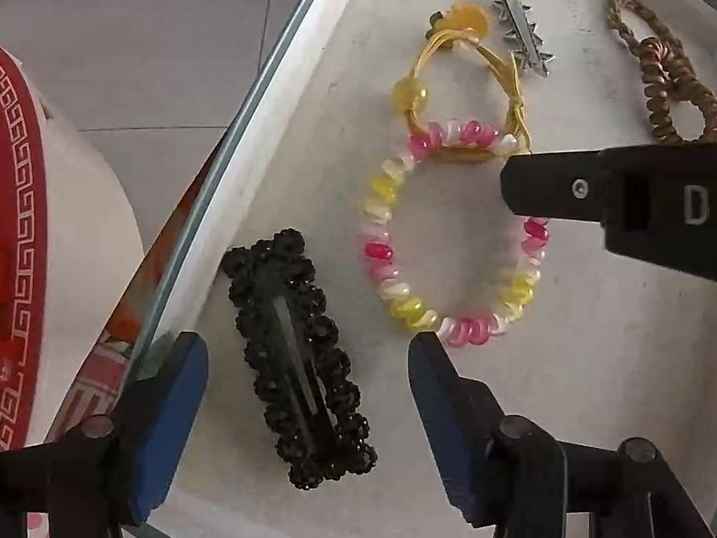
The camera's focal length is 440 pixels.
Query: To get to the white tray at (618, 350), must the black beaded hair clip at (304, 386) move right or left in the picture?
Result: right
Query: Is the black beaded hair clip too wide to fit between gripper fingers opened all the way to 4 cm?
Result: no
